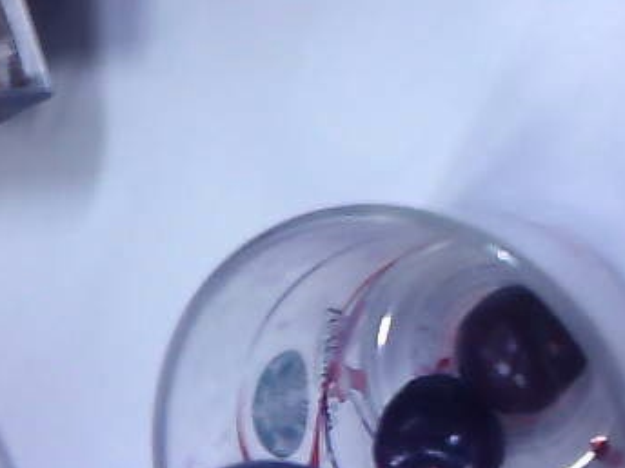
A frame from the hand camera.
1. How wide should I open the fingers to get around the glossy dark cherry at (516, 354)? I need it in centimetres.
I'd put it at 2.5 cm.
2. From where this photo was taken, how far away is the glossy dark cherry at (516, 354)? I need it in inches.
About 6.9 in from the camera.
